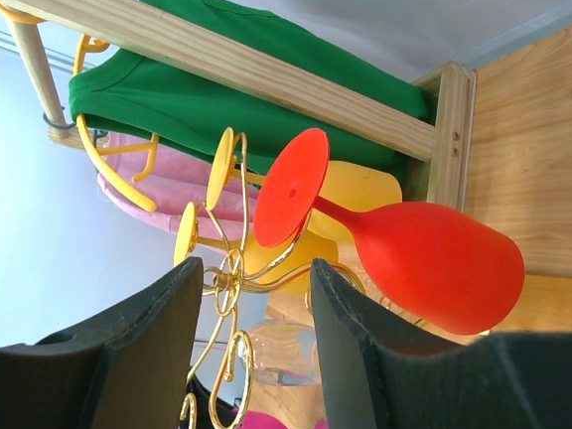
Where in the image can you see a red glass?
[425,264]

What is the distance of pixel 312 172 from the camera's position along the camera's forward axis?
0.696 ft

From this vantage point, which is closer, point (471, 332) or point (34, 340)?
point (471, 332)

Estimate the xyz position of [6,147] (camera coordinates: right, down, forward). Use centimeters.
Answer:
(-62.7, -15.0, 83.6)

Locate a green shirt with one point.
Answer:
(254, 41)

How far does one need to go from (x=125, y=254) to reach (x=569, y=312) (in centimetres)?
87.5

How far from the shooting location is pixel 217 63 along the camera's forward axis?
408 mm

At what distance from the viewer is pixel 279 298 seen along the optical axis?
0.96 meters

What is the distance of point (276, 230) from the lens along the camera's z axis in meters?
0.22

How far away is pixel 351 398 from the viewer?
0.257ft

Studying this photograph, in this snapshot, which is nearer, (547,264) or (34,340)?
(547,264)

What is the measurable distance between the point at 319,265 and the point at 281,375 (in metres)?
0.30

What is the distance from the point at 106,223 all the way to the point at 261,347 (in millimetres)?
675

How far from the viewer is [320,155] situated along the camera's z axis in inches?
8.26

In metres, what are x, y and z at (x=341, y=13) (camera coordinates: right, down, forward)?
(0.079, -0.289, 0.557)

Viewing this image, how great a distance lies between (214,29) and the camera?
472 millimetres

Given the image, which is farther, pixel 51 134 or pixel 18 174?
pixel 18 174

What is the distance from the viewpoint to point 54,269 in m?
0.87

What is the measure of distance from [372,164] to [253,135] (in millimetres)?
195
